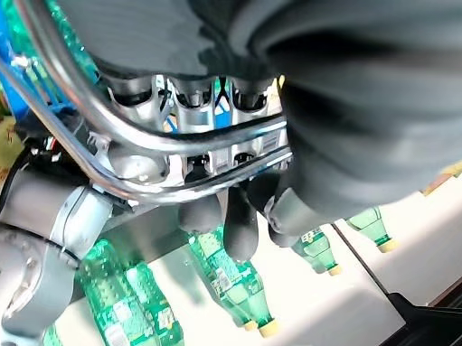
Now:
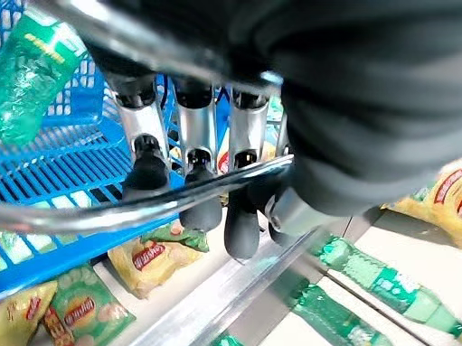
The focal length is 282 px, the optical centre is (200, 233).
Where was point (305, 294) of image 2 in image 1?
hidden
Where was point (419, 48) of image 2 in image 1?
on the gripper
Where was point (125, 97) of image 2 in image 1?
on the gripper
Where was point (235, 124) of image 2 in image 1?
moved
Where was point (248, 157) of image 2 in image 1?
on the gripper
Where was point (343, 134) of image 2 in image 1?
on the gripper
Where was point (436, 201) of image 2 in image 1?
hidden
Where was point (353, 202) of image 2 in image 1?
on the gripper
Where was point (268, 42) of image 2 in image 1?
on the gripper
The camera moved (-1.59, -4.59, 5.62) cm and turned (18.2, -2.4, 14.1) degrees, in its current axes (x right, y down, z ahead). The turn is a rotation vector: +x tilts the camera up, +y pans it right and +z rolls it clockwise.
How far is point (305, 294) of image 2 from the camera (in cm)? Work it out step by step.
In image 1: hidden, so can't triangulate
Estimated depth ≈ 56.2 cm
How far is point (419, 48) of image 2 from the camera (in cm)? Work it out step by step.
In image 1: it moves with the camera, so can't triangulate
Estimated depth ≈ 4.2 cm
